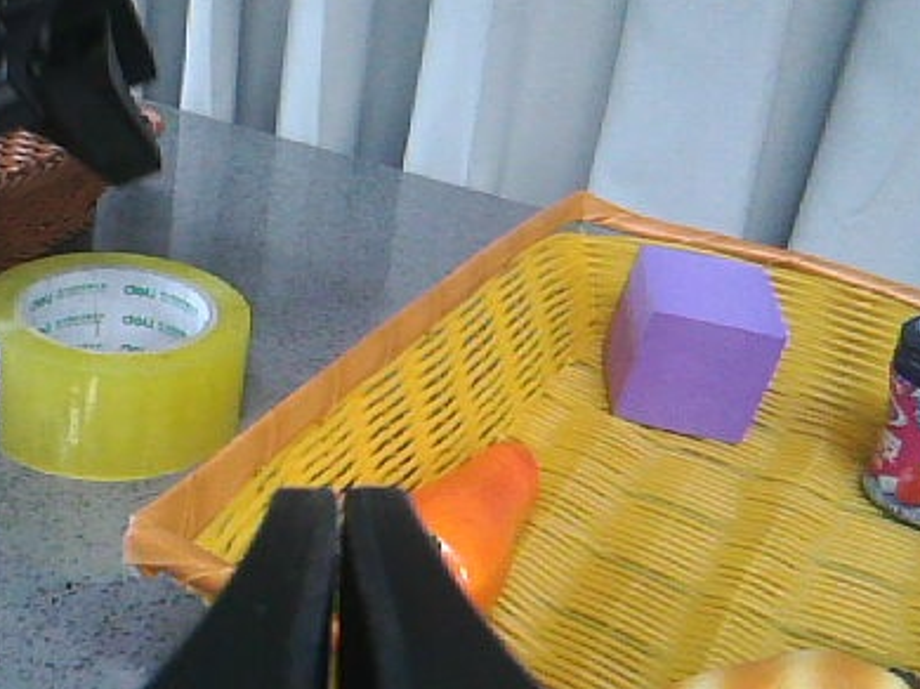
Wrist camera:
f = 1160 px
<question>Would a gripper entering from the left border of the photo reach the tape sooner than one entering from the right border?</question>
<answer>yes</answer>
<question>Rotate the picture so its right edge becomes the top. Is the orange carrot now below or above the tape?</question>
<answer>above</answer>
<question>If the yellow basket @ (673, 558) were knocked straight sideways toward the farther of the photo's left and right edges, which edge would it head for, right or left?</question>
<answer>left</answer>
<question>If this photo were flipped upside down, would the tape appear below the orange carrot?</question>
<answer>yes</answer>
<question>To slide the orange carrot toward the purple cube @ (694, 345), which way should I push it, left or right, from the camera's view?</question>
<answer>right</answer>
